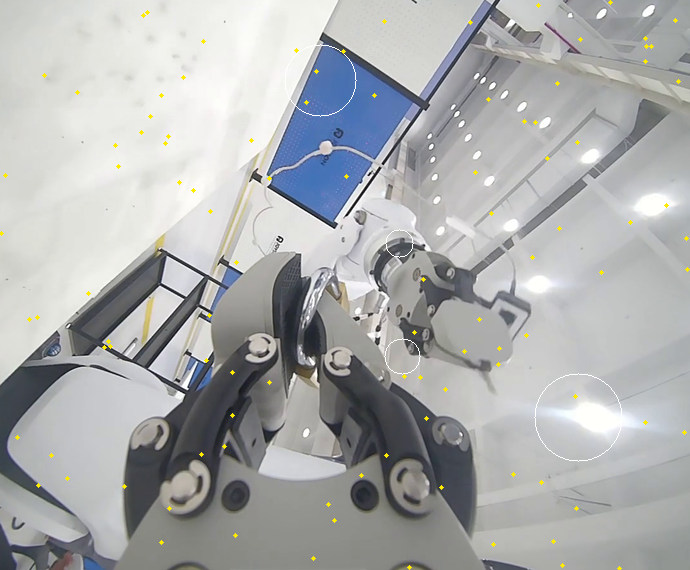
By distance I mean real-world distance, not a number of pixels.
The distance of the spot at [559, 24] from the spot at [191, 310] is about 12.75 metres.
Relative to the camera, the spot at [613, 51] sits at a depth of 8.47 metres.
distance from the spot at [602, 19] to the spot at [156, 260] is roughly 13.50 metres
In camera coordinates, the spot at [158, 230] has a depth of 0.35 metres.
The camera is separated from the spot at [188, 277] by 3.35 metres.
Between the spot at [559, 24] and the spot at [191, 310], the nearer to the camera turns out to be the spot at [191, 310].
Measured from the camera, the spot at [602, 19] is 8.77 metres away.
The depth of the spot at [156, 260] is 2.15 metres.
